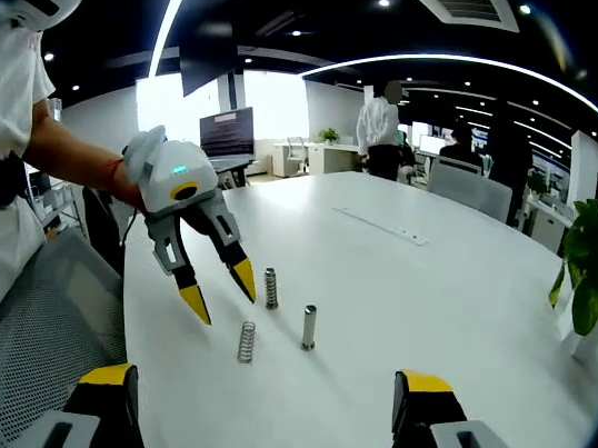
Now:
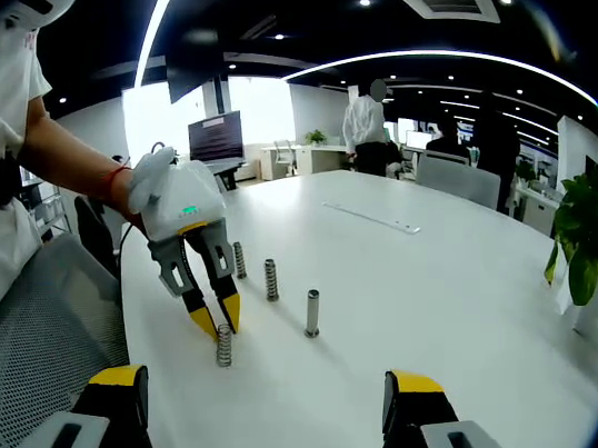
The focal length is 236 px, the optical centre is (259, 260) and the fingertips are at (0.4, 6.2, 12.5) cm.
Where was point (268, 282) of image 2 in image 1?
[268, 291]
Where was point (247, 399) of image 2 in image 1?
[242, 402]
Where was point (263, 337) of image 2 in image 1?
[261, 344]
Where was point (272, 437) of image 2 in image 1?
[262, 443]
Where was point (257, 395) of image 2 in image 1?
[253, 399]
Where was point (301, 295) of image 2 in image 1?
[299, 308]
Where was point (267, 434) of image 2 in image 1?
[257, 439]
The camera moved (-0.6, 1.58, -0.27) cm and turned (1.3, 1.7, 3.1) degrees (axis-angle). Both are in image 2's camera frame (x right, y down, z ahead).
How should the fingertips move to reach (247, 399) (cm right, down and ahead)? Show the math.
In image 1: (242, 402)
Lens distortion: too large to triangulate
Depth by eye ~ 19.1 cm
Right of the camera ~ -1.1 cm
Down from the camera ~ 12.9 cm
From the fingertips = (right, down, depth) - fingertips = (-1.1, 12.9, 19.1) - (0.4, 6.2, 12.5) = (-1.5, 6.7, 6.6) cm
Between the fingers? no
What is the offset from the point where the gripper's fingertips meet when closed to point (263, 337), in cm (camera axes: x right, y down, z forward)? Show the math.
In image 1: (261, 344)
Lens distortion: too large to triangulate
Depth by eye ~ 26.0 cm
Right of the camera ~ 0.5 cm
Down from the camera ~ 8.8 cm
From the fingertips = (right, down, depth) - fingertips = (0.5, 8.8, 26.0) - (0.4, 6.2, 12.5) = (0.1, 2.6, 13.5) cm
Between the fingers? no
